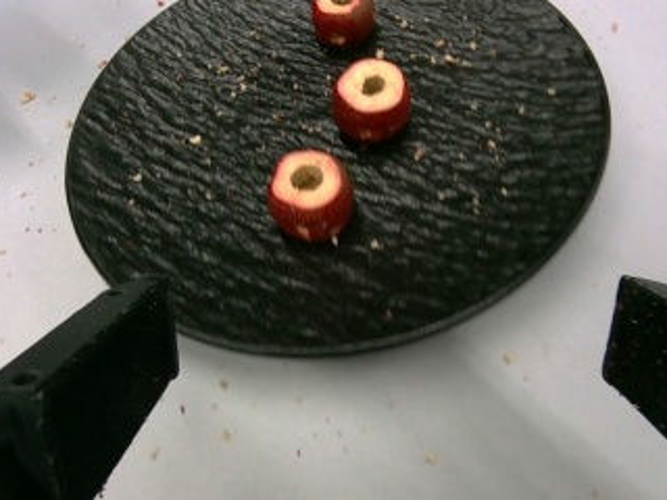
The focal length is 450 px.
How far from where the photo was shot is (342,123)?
175mm

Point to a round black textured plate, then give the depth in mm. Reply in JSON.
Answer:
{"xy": [165, 165], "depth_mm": 186}

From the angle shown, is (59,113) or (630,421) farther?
(59,113)

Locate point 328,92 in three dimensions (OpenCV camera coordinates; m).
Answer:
(-0.002, -0.069, 0.199)

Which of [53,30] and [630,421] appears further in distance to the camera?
[53,30]

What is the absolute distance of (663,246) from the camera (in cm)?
15.3

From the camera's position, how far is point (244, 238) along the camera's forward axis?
6.48 inches

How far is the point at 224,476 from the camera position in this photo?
138 millimetres

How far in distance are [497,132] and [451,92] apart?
0.030m

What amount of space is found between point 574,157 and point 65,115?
0.233 m

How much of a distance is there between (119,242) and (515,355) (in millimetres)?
140

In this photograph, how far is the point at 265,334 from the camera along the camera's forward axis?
136 millimetres

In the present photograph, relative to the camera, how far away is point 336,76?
20.3 centimetres

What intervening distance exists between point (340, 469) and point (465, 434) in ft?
0.128

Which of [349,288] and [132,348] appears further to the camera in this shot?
[349,288]

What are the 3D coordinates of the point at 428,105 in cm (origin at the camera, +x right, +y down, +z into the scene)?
(4.0, -6.0, 18.7)

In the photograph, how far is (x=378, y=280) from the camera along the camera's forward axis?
0.145 metres

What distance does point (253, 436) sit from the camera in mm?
142
